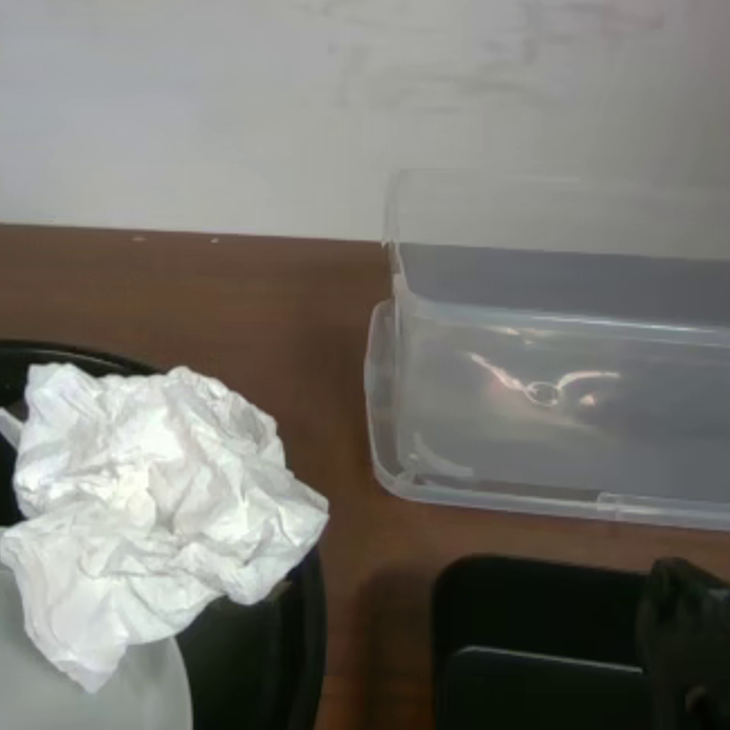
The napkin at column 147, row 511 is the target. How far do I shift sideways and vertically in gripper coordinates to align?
5.4 cm to the left, then 10.9 cm down.

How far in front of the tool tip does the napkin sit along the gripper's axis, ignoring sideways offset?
Approximately 15.1 cm.

